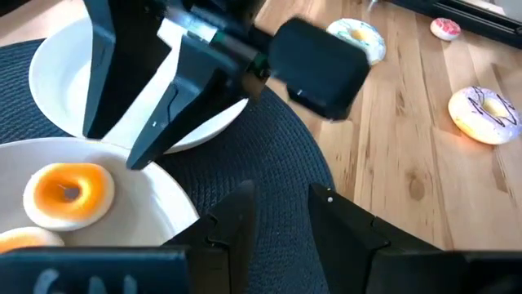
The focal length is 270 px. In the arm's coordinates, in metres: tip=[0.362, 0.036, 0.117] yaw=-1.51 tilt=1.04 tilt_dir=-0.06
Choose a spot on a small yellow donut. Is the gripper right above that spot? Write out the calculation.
Small yellow donut: at (31, 236)
Where the gripper would land: (247, 268)
Offset right in the image ≈ -0.134 m
Offset up in the image ≈ 0.004 m
Image right, in the arm's axes = (cos(yaw), sin(yaw)) = (cos(-1.51), sin(-1.51)) = (0.061, -0.998)
Image up, in the arm's axes = (-sin(yaw), cos(yaw)) = (0.998, 0.061)
Move = offset right × image right + offset up × image up = -0.134 × (0.061, -0.998) + 0.004 × (0.998, 0.061) = (-0.004, 0.134) m
New position = tip + move = (0.362, 0.036) + (-0.004, 0.134) = (0.358, 0.170) m
Distance to move = √((-0.004)² + 0.134²) = 0.134 m
Lined up (within 0.02 m)? 0.134 ≥ 0.02, so no
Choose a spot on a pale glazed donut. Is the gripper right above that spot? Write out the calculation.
Pale glazed donut: at (59, 212)
Where the gripper would land: (247, 268)
Offset right in the image ≈ -0.124 m
Offset up in the image ≈ 0.019 m
Image right, in the arm's axes = (cos(yaw), sin(yaw)) = (cos(-1.51), sin(-1.51)) = (0.061, -0.998)
Image up, in the arm's axes = (-sin(yaw), cos(yaw)) = (0.998, 0.061)
Move = offset right × image right + offset up × image up = -0.124 × (0.061, -0.998) + 0.019 × (0.998, 0.061) = (0.011, 0.125) m
New position = tip + move = (0.362, 0.036) + (0.011, 0.125) = (0.373, 0.161) m
Distance to move = √(0.011² + 0.125²) = 0.125 m
Lined up (within 0.02 m)? 0.125 ≥ 0.02, so no
